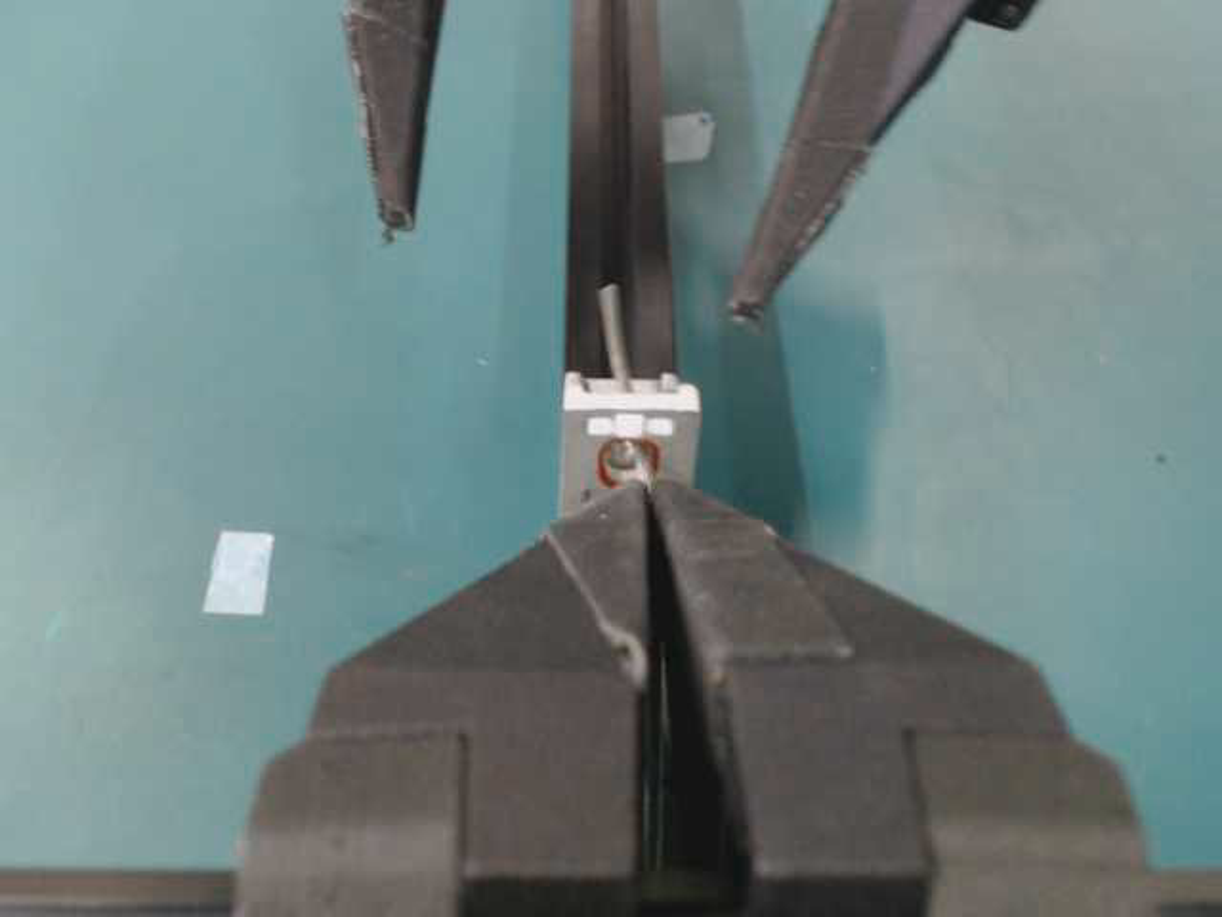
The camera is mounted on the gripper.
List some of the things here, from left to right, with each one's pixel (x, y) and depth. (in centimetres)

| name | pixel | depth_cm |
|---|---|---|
| white tape piece | [241, 562] | 22.8 |
| white tape piece | [602, 426] | 17.3 |
| black metal rail | [617, 199] | 24.4 |
| white tape piece | [632, 425] | 17.1 |
| white terminal block | [661, 415] | 17.1 |
| white tape piece | [686, 136] | 31.1 |

